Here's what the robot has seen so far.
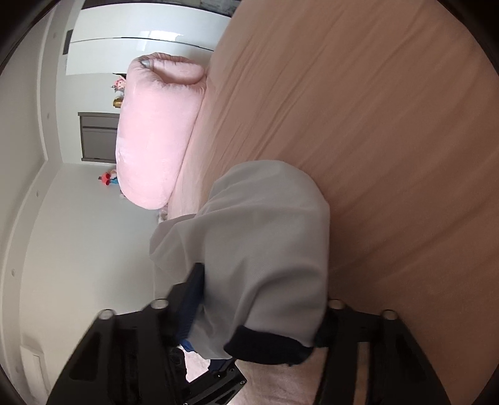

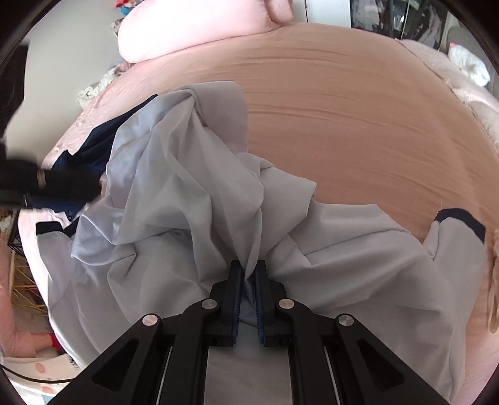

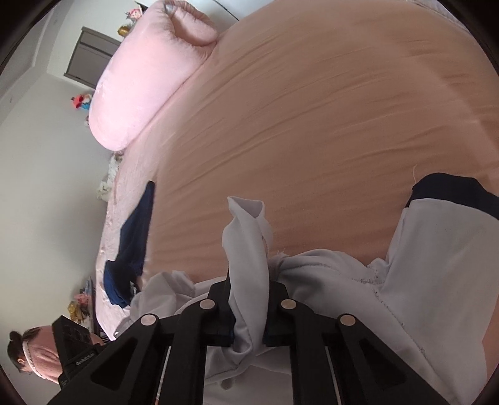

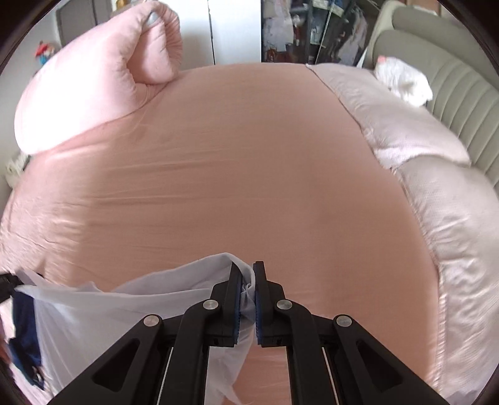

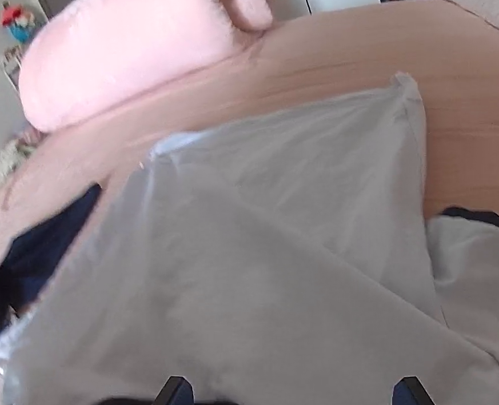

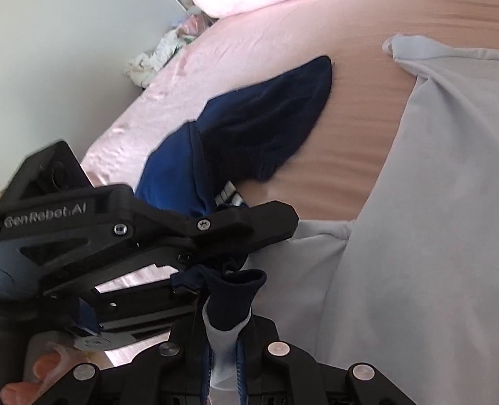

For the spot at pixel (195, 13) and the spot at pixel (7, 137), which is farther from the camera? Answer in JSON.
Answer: {"estimate": "spot at pixel (195, 13)"}
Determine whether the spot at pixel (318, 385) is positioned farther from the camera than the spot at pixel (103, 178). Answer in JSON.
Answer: {"estimate": false}
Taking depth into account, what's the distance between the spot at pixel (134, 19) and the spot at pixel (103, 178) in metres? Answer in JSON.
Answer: {"estimate_m": 1.837}
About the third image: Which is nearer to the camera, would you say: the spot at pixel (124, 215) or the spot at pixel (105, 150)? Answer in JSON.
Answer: {"estimate": "spot at pixel (124, 215)"}
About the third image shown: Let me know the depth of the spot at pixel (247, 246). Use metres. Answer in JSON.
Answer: {"estimate_m": 0.094}
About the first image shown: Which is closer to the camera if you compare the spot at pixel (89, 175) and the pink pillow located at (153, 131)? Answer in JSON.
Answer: {"estimate": "pink pillow located at (153, 131)"}
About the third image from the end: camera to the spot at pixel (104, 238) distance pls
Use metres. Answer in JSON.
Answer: {"estimate_m": 0.314}
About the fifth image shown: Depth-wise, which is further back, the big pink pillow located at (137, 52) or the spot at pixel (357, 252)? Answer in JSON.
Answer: {"estimate": "big pink pillow located at (137, 52)"}
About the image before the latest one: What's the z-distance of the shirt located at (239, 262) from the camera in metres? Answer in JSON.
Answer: {"estimate_m": 0.233}
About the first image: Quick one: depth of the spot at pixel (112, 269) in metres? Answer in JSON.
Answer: {"estimate_m": 1.604}
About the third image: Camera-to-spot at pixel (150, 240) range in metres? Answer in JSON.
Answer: {"estimate_m": 0.325}
